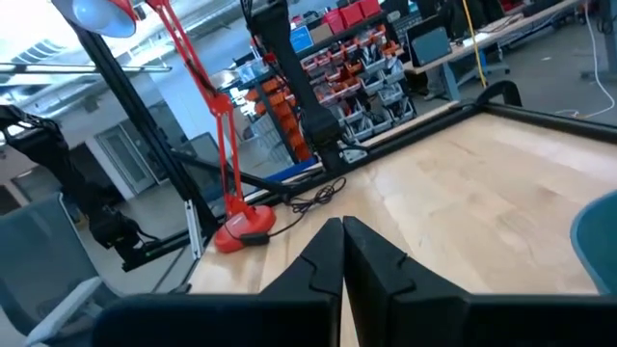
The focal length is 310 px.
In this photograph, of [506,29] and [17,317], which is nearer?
[17,317]

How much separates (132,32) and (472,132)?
2.297ft

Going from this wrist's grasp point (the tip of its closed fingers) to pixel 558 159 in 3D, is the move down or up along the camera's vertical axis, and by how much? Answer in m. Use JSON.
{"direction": "up", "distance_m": 0.041}

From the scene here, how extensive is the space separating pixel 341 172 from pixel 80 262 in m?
1.20

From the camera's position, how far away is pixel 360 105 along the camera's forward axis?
239.7 centimetres

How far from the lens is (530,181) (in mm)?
422

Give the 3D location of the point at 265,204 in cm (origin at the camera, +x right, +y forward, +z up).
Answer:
(-11.0, 79.0, -7.4)

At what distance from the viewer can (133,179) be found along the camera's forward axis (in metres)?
4.94

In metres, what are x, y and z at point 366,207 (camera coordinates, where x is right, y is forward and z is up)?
(0.105, 0.571, -0.059)

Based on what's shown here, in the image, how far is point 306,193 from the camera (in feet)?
2.53

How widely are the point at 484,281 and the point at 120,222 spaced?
0.85 m

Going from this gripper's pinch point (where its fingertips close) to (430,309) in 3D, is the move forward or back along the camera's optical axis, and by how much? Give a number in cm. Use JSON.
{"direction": "back", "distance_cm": 6.6}

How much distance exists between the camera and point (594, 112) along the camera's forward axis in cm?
211.6

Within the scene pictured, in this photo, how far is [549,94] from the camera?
2.68 m

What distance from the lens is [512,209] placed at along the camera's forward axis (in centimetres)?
39.1

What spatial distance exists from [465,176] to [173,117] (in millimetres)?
4646

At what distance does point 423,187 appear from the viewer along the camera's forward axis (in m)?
0.54

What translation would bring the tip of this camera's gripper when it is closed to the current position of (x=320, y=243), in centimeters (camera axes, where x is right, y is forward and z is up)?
(-0.8, -2.7, 0.1)

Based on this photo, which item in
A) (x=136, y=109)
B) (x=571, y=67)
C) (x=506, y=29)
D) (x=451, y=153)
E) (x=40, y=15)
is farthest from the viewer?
(x=40, y=15)

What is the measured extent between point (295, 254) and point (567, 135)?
473mm

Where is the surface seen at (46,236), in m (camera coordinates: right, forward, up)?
(-1.057, 1.244, -0.246)

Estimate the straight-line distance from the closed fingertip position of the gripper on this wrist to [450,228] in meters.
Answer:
0.35

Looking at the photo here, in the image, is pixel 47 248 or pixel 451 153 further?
pixel 47 248

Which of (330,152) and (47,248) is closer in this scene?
(330,152)

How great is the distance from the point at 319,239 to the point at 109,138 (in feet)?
18.41

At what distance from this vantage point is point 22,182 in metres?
3.90

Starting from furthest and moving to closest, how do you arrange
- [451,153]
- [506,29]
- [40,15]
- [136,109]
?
[40,15], [506,29], [136,109], [451,153]
